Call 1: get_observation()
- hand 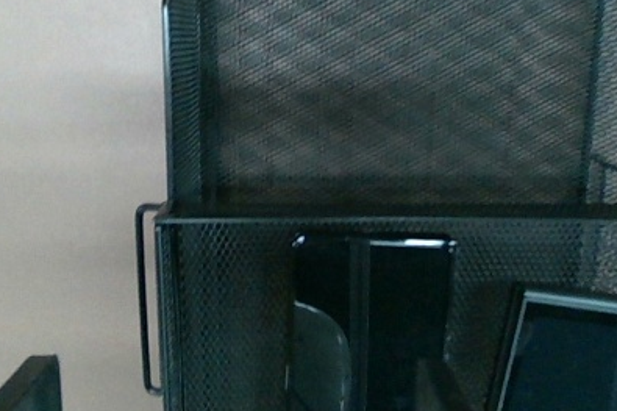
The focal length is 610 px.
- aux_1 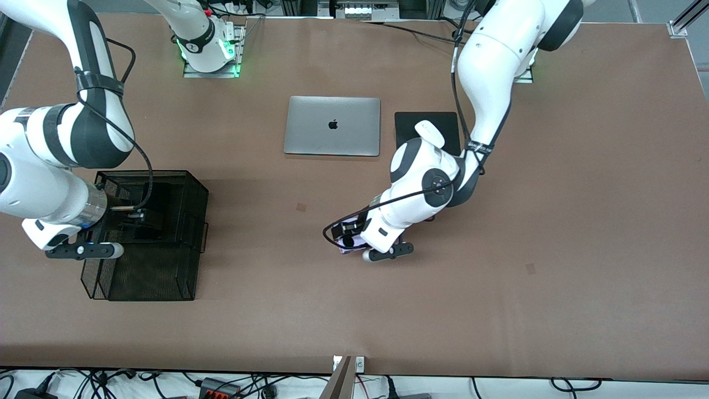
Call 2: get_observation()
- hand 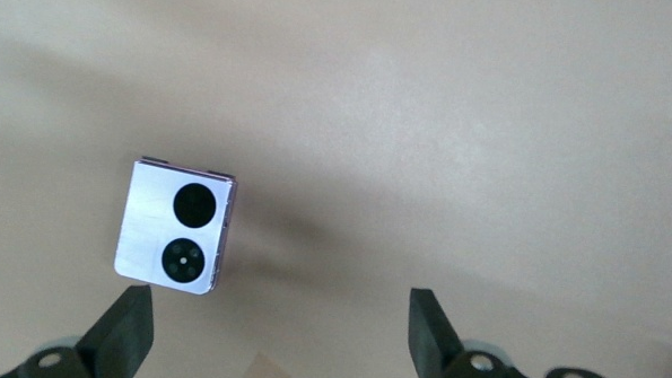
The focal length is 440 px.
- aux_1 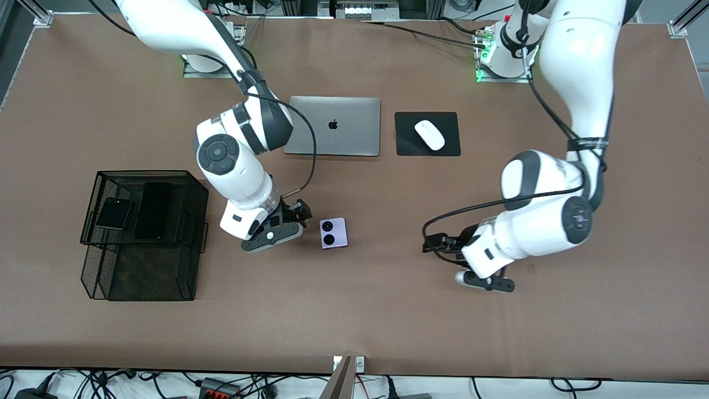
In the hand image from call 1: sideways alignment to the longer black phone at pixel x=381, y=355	right: 5.5 centimeters
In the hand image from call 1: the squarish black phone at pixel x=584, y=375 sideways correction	right: 14.3 centimeters
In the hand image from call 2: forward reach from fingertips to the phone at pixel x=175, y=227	14.8 centimeters
